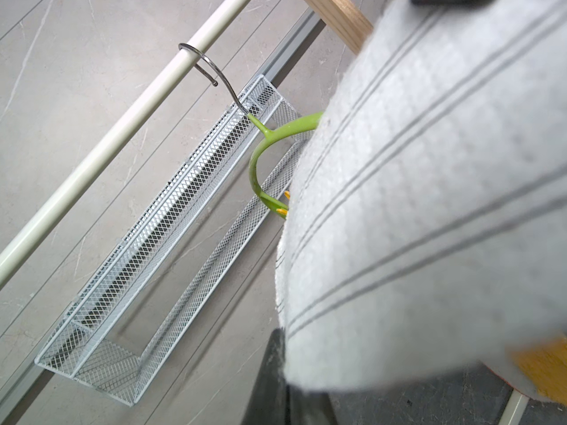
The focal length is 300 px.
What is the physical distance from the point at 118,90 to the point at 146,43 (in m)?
0.089

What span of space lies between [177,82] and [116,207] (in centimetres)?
36.7

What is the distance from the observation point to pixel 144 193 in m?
0.510

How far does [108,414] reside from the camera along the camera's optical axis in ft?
1.725

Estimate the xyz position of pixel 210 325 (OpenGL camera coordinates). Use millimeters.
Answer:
(-129, -185, -556)

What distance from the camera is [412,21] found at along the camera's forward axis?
0.056 metres

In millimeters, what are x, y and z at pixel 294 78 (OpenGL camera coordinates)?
(21, 245, -556)

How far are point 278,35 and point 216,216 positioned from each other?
1.106 feet

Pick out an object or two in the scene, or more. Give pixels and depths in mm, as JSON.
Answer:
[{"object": "rail", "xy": [104, 155], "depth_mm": 206}]

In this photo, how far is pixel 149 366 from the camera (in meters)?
0.443

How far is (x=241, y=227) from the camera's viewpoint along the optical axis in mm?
541

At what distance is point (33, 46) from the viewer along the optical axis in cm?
44.9

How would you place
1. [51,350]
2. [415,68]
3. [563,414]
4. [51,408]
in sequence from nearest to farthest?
1. [415,68]
2. [563,414]
3. [51,350]
4. [51,408]

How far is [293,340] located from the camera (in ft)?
0.276

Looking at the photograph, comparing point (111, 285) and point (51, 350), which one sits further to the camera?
point (111, 285)

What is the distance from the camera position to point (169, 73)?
199 mm

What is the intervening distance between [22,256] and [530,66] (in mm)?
267

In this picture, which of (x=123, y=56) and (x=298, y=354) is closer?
(x=298, y=354)
